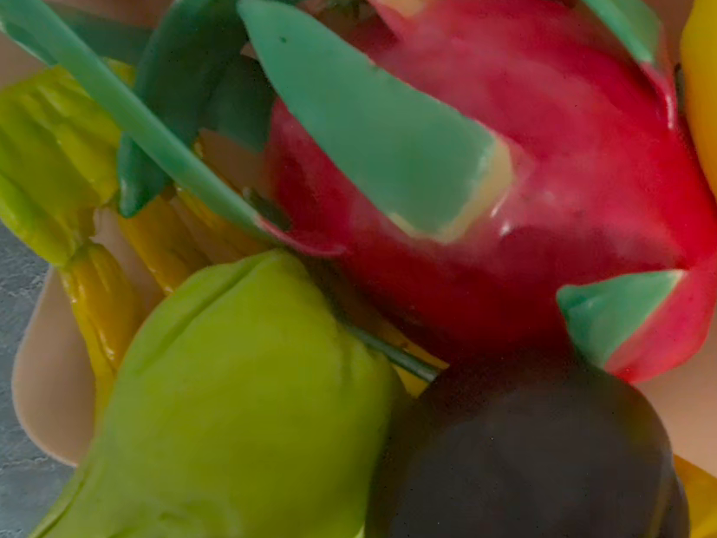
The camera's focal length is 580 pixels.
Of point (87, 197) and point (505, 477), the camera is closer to point (505, 477).
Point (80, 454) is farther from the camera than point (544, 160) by 7.5 centimeters.
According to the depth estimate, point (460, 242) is 11.3 centimeters from the camera.
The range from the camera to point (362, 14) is 12.7 centimeters.
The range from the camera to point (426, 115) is 10.8 centimeters.
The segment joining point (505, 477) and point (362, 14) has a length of 9.2 centimeters.
